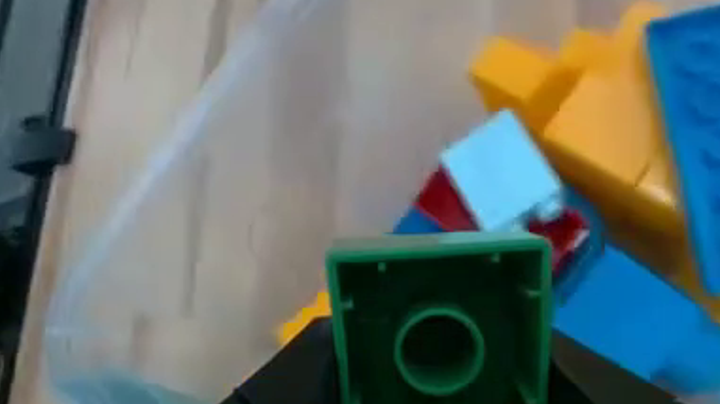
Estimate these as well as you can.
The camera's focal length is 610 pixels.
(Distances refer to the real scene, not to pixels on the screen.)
**Next, the distance between pixel (312, 63) and pixel (652, 208). A rough figure will do. Reply in plain English.**
23 cm or so.

**Which one is closer up, pixel (214, 68) or pixel (586, 72)? Reply in plain English.**
Pixel (586, 72) is closer to the camera.

**Compare the depth of pixel (652, 208) and pixel (312, 63); which is closer to the camera? Reply in plain English.**
Pixel (652, 208), it seems.

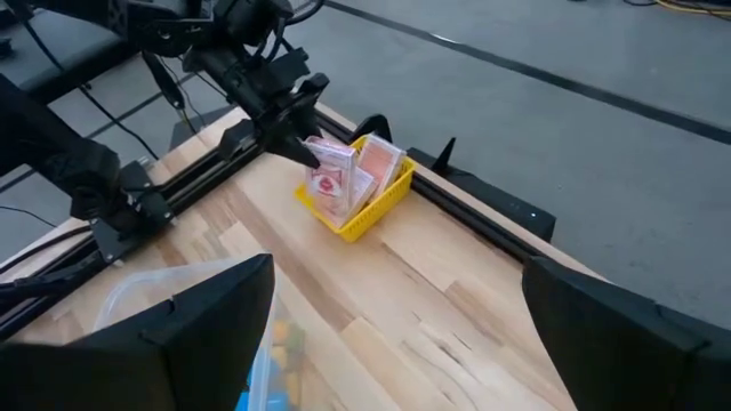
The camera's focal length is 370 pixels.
**Next, the distance between pixel (433, 354) and pixel (425, 134). A rough figure will do. Reply in plain English.**
156 cm or so.

**Which one is closer up, pixel (425, 134) or pixel (480, 392)? Reply in plain English.**
Pixel (480, 392) is closer to the camera.

**Compare the depth of pixel (529, 277) and pixel (519, 298); which is closer to the camera? Reply in plain English.**
Pixel (529, 277), it seems.

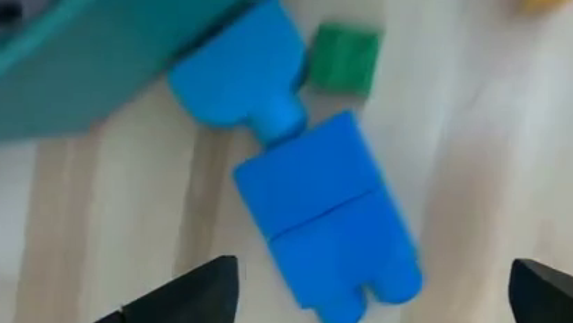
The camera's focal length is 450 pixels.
**Next, the distance between pixel (40, 86) and pixel (255, 78). A rough figure will do. Reply in plain English.**
9 cm or so.

**Which one is closer up, pixel (85, 53) or pixel (43, 291)? Reply in plain English.**
Pixel (85, 53) is closer to the camera.

**Compare the depth of pixel (40, 86) and pixel (539, 33); which is closer to the camera? Reply in plain English.**
Pixel (40, 86), it seems.

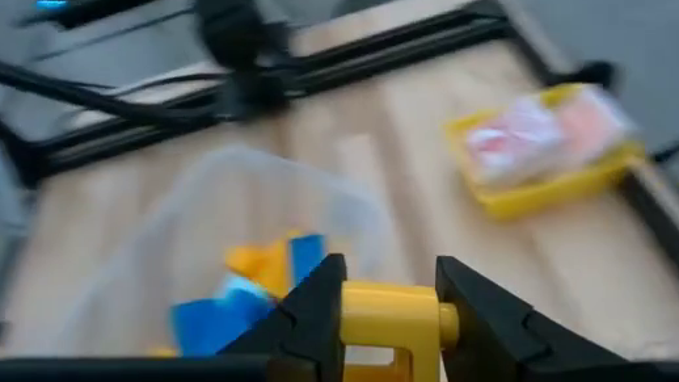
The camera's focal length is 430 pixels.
**Next, the distance between pixel (157, 275) and pixel (576, 191). A rough figure will do. Reply in plain English.**
47 cm or so.

**Which one is closer up, pixel (378, 37) or pixel (414, 352)? Reply in plain English.**
Pixel (414, 352) is closer to the camera.

**Compare the depth of pixel (71, 209) and pixel (131, 315); which is closer to the camera? Reply in plain English.**
Pixel (131, 315), it seems.

